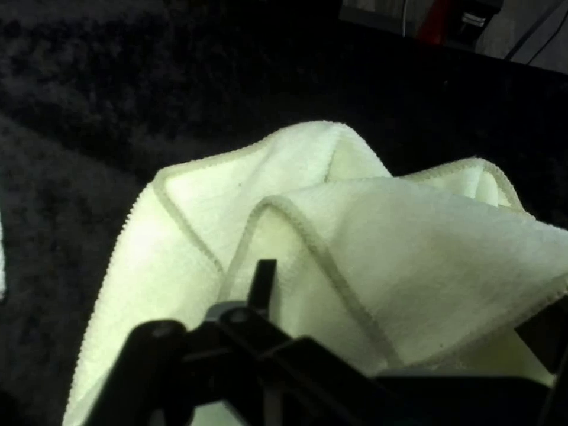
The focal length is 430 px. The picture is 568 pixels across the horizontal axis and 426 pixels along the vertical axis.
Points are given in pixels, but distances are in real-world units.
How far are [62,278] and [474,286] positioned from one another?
167 millimetres

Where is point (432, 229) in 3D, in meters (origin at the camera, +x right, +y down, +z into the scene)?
(0.055, 0.006, 0.159)

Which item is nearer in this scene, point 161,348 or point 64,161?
point 161,348

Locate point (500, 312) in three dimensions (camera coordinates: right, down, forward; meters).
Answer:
(0.069, 0.032, 0.135)

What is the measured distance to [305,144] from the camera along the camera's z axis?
20.6 centimetres

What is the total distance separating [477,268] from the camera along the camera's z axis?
14.4 centimetres

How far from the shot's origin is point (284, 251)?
0.179 m

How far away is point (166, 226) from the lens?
19.9 cm

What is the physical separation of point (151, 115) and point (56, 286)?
0.308 feet

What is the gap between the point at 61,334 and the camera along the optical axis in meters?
0.184

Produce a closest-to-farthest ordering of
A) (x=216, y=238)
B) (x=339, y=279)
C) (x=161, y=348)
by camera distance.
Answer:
(x=161, y=348) → (x=339, y=279) → (x=216, y=238)

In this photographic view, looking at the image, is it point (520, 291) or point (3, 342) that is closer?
point (520, 291)

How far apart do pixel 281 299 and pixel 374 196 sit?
0.057 m

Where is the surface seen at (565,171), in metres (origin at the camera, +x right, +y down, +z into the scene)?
(0.160, -0.023, 0.237)

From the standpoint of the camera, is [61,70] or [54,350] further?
[61,70]

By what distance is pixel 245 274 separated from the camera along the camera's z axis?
0.174 meters

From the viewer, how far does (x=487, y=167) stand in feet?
0.722

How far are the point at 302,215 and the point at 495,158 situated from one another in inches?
5.10

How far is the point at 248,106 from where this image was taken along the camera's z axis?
0.236 m

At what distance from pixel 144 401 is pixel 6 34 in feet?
0.770

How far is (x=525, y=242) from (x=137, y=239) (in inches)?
6.06

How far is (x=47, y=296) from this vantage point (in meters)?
0.190

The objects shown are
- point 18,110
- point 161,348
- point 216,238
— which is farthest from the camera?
point 18,110
